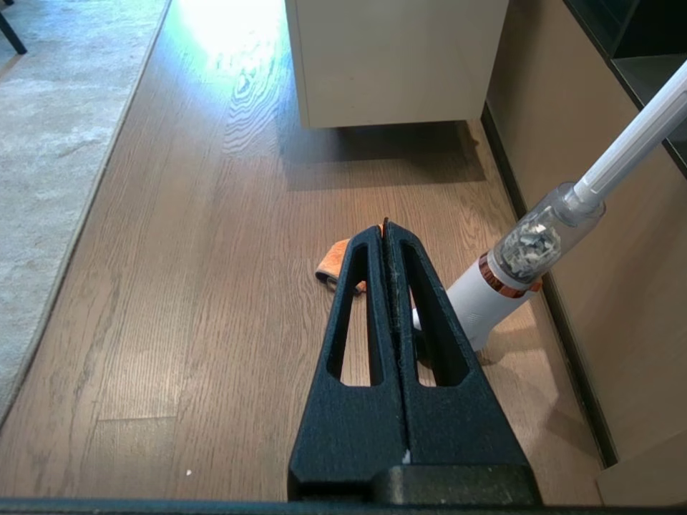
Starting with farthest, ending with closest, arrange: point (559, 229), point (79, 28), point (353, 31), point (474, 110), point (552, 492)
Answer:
point (79, 28) > point (474, 110) > point (353, 31) > point (552, 492) > point (559, 229)

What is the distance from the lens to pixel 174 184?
3.373 feet

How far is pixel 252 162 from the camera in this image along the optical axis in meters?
1.067

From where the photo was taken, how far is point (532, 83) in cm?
83.0

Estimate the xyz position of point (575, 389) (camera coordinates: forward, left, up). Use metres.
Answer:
(0.730, -0.370, -0.212)

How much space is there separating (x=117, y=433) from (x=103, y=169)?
0.634 metres

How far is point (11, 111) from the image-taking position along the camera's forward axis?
1.197 m

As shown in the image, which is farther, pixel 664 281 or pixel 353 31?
pixel 353 31

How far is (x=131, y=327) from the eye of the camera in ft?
2.665

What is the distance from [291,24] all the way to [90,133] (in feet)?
2.157

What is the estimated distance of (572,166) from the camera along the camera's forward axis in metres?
0.712

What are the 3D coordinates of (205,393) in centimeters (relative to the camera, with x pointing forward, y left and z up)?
(73.6, 22.6, -21.8)

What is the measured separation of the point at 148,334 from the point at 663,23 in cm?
89.2

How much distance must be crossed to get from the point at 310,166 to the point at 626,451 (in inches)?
31.48

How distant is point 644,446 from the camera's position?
0.568 m

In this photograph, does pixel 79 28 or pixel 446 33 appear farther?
pixel 79 28

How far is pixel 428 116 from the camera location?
37.65 inches

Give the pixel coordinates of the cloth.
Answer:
[335, 263]
